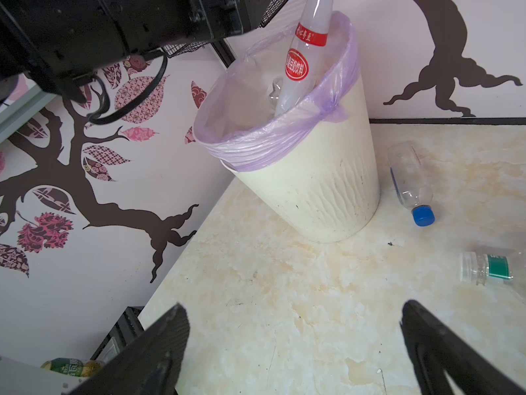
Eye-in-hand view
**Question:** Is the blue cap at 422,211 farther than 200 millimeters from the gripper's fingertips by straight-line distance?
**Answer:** Yes.

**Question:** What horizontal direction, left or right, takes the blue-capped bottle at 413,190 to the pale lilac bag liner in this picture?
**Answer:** Left.

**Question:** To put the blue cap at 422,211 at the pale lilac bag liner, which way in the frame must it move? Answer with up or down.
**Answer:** Up.

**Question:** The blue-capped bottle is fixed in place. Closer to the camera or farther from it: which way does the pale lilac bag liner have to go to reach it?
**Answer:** Farther.

